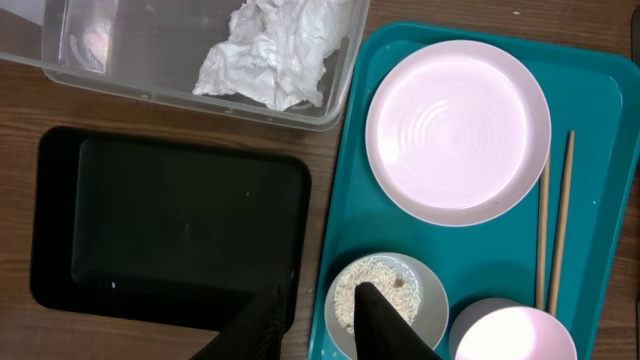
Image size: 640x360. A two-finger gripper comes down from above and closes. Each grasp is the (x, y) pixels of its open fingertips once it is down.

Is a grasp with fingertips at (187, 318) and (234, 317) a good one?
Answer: No

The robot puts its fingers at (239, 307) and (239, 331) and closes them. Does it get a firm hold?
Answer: No

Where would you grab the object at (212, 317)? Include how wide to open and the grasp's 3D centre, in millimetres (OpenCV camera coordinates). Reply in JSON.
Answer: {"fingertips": [[196, 335], [200, 299]], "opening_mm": 42, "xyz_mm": [-135, 151, 357]}

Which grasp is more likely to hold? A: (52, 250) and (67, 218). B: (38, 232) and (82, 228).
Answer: B

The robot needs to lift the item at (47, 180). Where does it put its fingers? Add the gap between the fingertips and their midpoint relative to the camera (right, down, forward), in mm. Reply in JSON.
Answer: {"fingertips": [[86, 279], [100, 325]], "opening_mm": 55, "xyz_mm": [-253, 135, 357]}

